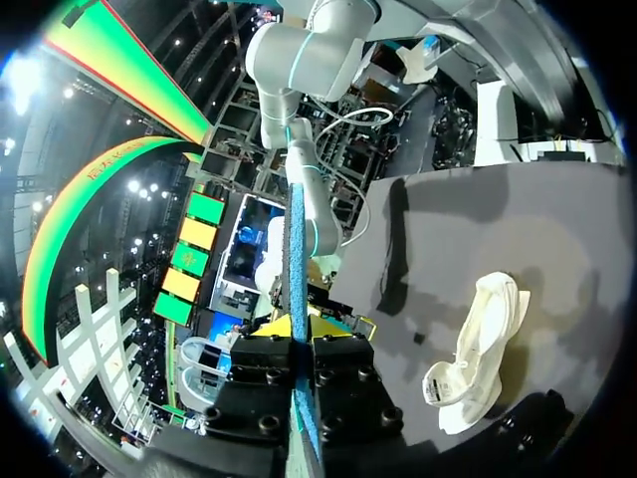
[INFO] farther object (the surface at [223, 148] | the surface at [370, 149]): The surface at [370, 149]
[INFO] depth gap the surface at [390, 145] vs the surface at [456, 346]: 7 feet
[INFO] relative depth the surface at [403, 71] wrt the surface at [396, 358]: 7 feet
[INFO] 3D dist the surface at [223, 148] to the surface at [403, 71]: 11 feet
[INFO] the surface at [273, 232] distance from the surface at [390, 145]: 9 feet
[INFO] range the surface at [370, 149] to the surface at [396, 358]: 8 feet
